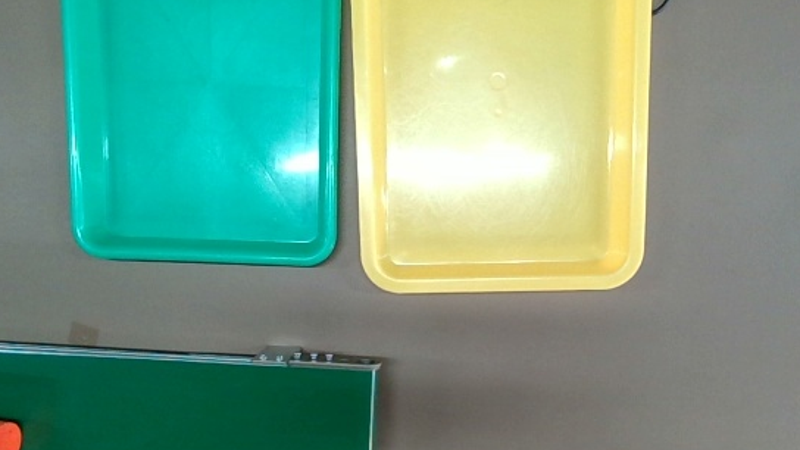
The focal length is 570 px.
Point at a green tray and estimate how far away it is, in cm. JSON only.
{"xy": [128, 430], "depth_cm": 52.0}
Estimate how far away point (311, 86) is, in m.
0.540
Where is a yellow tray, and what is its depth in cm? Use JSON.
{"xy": [500, 58], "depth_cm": 53.3}
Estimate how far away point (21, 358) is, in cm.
51.3
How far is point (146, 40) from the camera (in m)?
0.538
